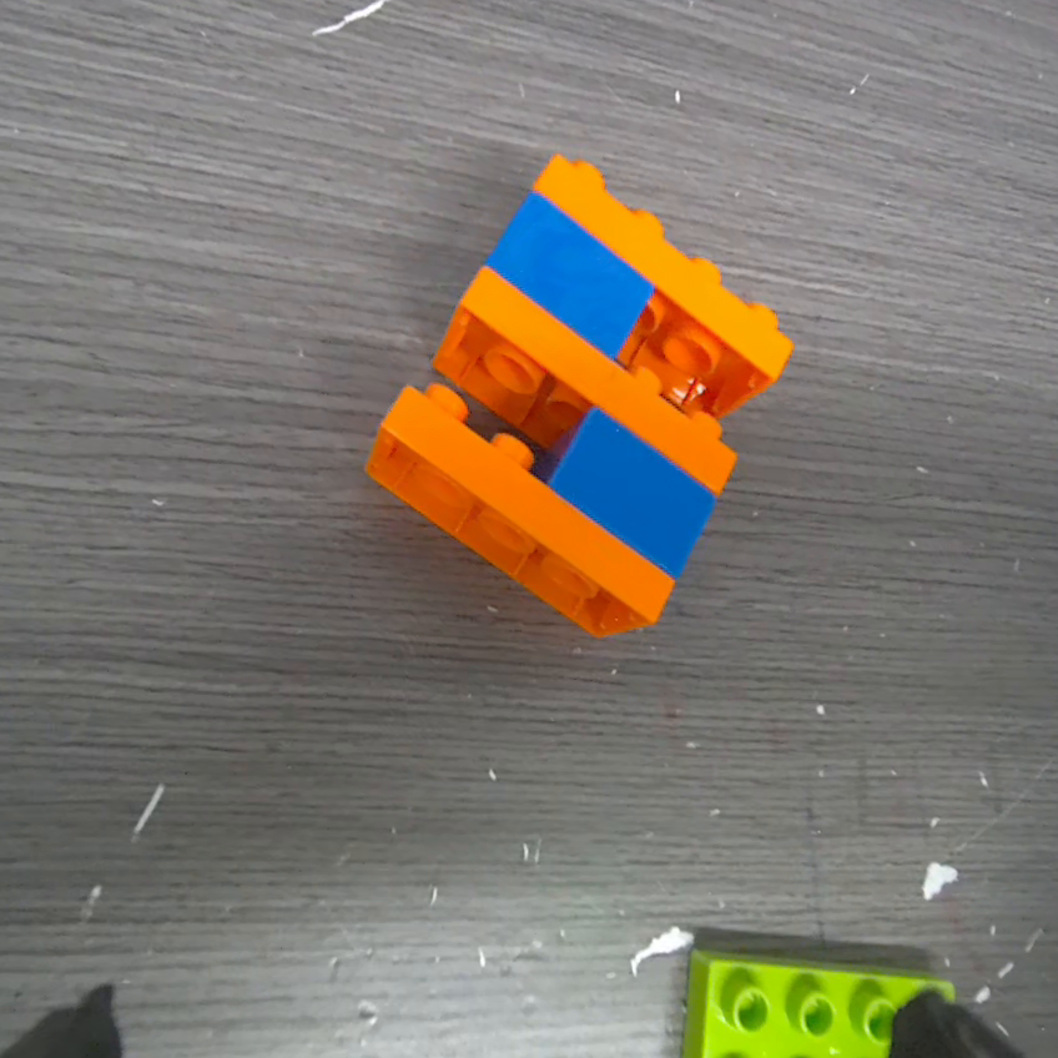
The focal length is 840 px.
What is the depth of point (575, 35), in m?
0.213
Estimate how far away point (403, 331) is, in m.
0.190
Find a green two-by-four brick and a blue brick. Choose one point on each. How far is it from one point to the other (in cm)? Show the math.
Green two-by-four brick: pixel (787, 1026), depth ≈ 18.1 cm
Blue brick: pixel (555, 261), depth ≈ 16.7 cm
Gap in the image plane ≈ 15.8 cm
Depth gap = 18.1 - 16.7 = 1.4 cm
Total distance = √(gap in the image plane² + depth gap²) = √(15.8² + 1.4²) = 15.9 cm
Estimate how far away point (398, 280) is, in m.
0.191
